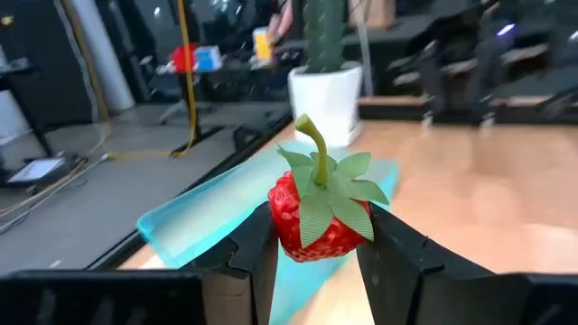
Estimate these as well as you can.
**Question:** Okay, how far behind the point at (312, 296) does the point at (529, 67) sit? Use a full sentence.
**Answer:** How much farther the point at (529, 67) is than the point at (312, 296) from the camera: 7.4 cm.

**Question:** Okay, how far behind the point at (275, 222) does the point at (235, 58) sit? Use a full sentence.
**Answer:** How much farther the point at (235, 58) is than the point at (275, 222) from the camera: 233.0 cm.

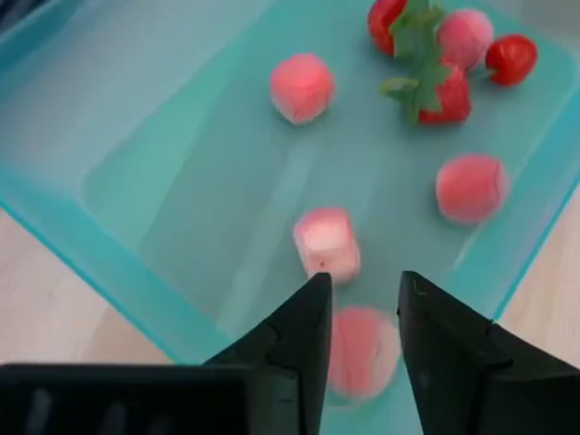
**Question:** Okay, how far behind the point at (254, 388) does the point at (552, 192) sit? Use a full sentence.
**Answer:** How much farther the point at (552, 192) is than the point at (254, 388) from the camera: 15.2 cm.

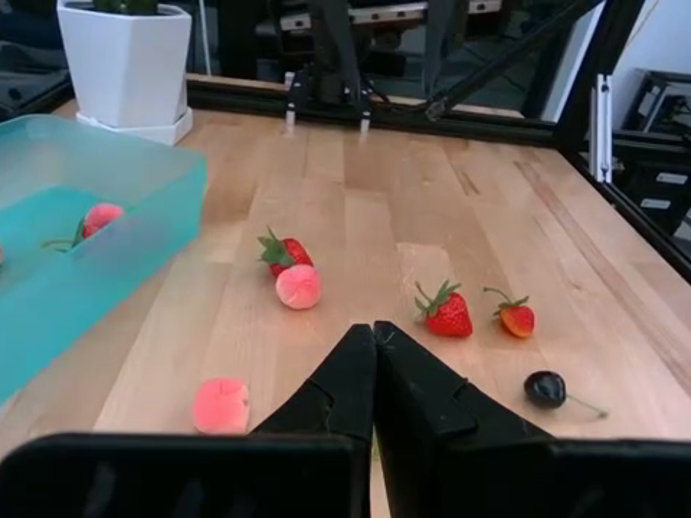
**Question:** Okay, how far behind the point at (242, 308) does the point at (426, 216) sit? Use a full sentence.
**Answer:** How much farther the point at (426, 216) is than the point at (242, 308) from the camera: 15.5 cm.

